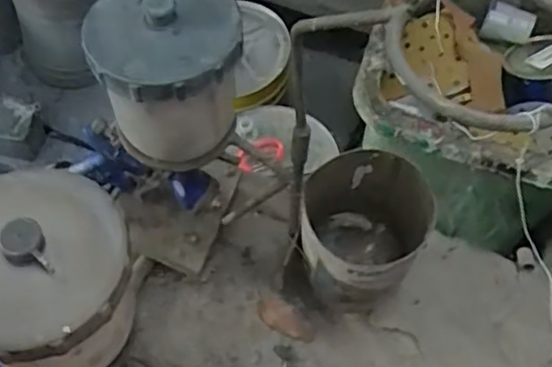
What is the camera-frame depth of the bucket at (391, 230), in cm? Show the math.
Opposite edges: (366, 149), (366, 310)
Physical size parallel to the image plane ~ 14.0 cm
Size in the image = 310 - 149 = 161 px
Focal length ~ 640 px
Distance = focal length * physical size / size in the image = 640 * 14.0 / 161 = 55.7 cm
